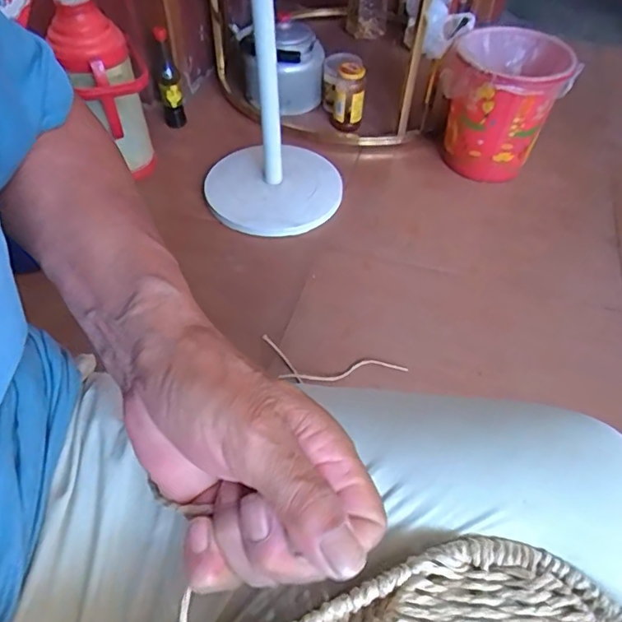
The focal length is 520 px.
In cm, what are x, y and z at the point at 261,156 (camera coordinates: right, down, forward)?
(-11.0, -34.2, 116.2)

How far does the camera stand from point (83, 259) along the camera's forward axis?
280mm

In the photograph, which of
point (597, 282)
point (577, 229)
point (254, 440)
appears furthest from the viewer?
point (577, 229)

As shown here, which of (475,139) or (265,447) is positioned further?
(475,139)

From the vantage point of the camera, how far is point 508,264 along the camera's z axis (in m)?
1.08

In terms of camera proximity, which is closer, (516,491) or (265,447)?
(265,447)

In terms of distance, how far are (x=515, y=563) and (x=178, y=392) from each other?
0.602 ft

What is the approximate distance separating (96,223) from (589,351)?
94.0 centimetres

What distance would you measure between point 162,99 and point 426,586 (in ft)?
4.27

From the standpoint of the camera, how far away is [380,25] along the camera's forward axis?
5.156 ft

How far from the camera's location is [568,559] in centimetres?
26.2

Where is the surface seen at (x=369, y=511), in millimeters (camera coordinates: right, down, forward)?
(27, 92, 241)

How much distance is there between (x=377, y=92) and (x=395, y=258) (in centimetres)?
62.2

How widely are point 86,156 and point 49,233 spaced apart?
5.4 cm

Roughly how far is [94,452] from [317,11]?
5.562 ft

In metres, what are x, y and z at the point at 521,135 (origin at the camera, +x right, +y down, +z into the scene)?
(0.448, -0.374, 1.118)

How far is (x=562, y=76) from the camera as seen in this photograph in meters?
1.03

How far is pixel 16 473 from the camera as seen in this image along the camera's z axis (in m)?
0.28

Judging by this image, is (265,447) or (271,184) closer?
(265,447)

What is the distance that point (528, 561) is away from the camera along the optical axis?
25.8 centimetres

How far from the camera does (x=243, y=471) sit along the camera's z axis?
219 mm

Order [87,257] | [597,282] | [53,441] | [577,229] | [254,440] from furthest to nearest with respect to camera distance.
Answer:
[577,229]
[597,282]
[53,441]
[87,257]
[254,440]

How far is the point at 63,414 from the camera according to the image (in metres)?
0.33
